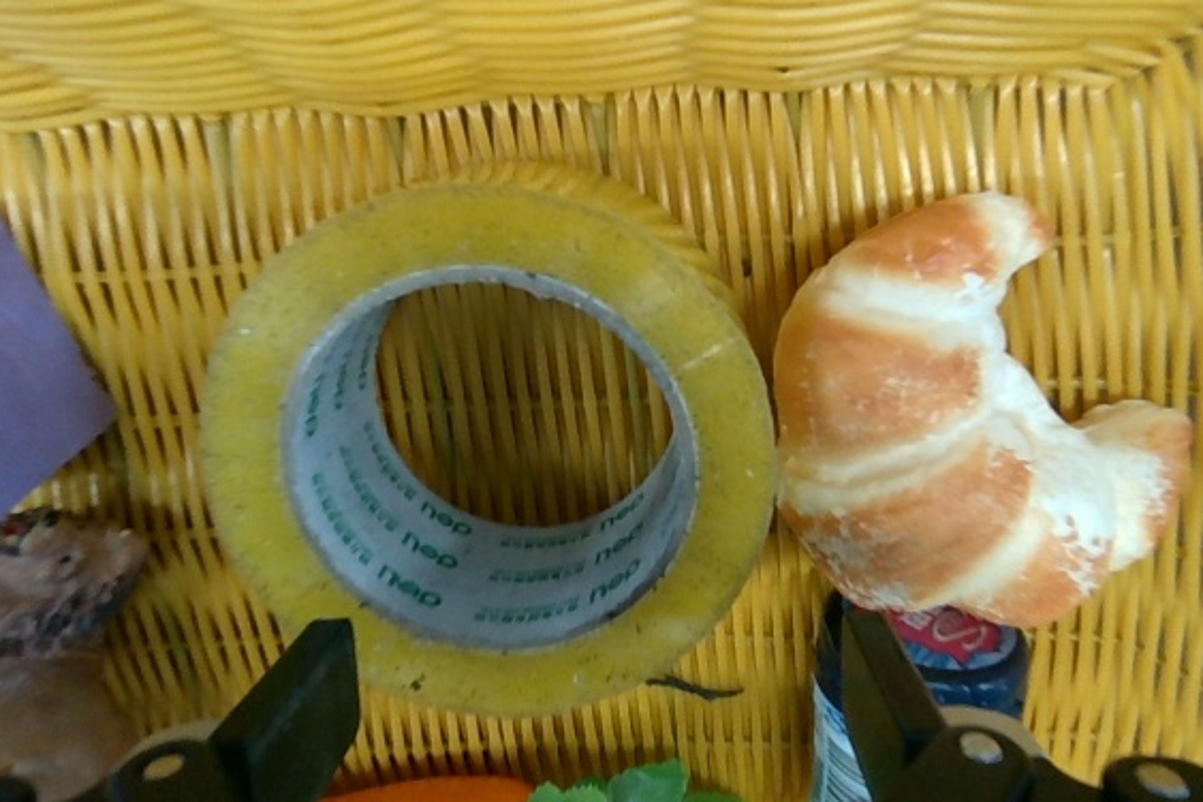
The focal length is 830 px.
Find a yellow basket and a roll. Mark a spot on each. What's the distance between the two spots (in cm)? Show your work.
Yellow basket: pixel (806, 24), depth ≈ 15.6 cm
Roll: pixel (483, 617), depth ≈ 18.1 cm
Difference across the image ≈ 13.8 cm
Depth difference = 18.1 − 15.6 = 2.5 cm
Straight-line distance = √(difference across the image² + depth difference²) = √(13.8² + 2.5²) = 14.0 cm
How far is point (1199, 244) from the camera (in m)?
0.178
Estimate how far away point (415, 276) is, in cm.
14.8
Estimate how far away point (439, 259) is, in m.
0.146
